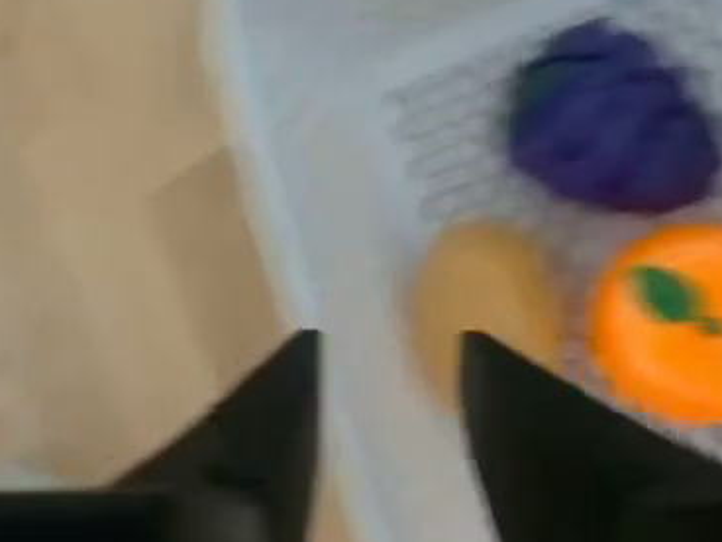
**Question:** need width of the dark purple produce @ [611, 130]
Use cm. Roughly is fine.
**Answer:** 6cm

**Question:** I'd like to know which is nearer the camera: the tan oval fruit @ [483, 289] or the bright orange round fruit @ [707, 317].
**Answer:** The bright orange round fruit

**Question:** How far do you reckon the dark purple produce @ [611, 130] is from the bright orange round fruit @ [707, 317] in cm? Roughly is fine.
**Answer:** 5cm

